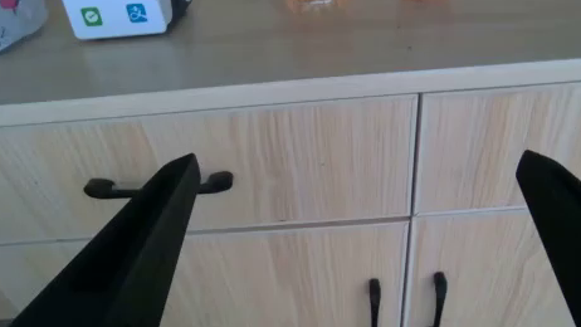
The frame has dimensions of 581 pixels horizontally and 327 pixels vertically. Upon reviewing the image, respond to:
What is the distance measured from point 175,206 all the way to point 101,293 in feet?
0.111

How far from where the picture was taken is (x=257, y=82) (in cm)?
26.5

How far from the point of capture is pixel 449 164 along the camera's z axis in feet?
1.051

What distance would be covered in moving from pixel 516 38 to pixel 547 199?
0.729 ft

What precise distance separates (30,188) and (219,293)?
188mm

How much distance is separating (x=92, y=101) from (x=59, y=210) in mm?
121

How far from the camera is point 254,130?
291 millimetres

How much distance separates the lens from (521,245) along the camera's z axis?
0.388 m

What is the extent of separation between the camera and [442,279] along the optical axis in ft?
1.319

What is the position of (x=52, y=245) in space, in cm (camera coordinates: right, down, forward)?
(-20.0, 7.1, 36.8)

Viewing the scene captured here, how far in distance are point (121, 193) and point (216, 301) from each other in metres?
0.164

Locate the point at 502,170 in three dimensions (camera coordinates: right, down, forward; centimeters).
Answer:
(17.8, 0.6, 32.8)

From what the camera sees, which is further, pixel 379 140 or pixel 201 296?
pixel 201 296

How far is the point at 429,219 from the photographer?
1.182ft

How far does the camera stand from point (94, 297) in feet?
0.248

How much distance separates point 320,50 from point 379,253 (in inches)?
7.89

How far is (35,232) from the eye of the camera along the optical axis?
0.361m

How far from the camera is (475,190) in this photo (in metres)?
0.340

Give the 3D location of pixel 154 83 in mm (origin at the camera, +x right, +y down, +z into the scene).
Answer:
(-87, -51, 280)

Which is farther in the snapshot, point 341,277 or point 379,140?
point 341,277
